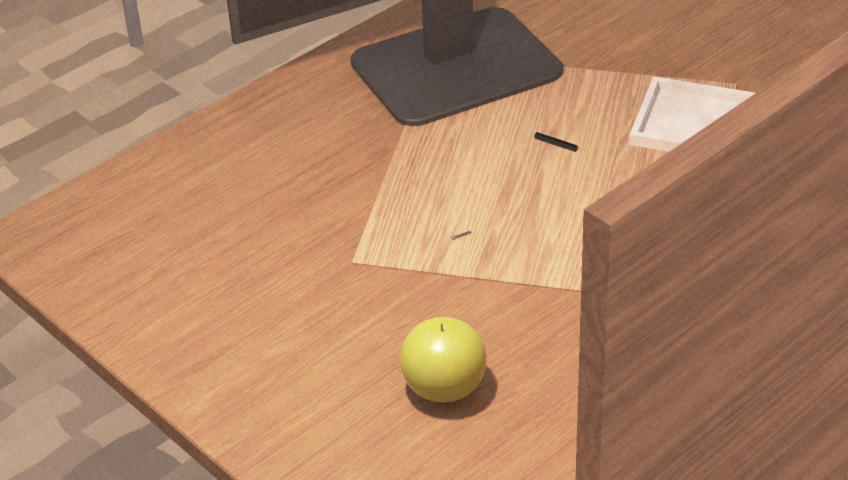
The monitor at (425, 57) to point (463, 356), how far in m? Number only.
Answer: 0.57
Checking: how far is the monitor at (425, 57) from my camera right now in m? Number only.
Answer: 2.04
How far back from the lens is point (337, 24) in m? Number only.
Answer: 3.41
